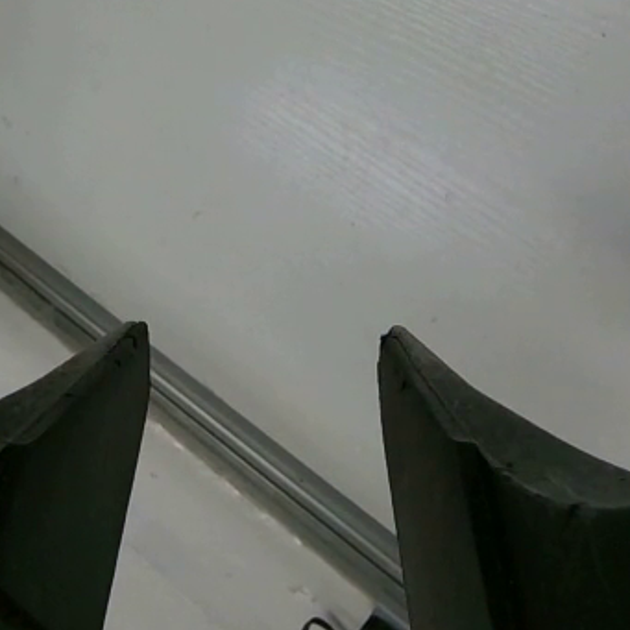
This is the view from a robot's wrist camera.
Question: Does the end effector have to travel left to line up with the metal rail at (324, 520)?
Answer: Nope.

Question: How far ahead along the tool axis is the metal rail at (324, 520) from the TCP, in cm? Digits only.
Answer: 7.6

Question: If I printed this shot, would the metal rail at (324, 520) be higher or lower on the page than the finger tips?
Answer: Lower.

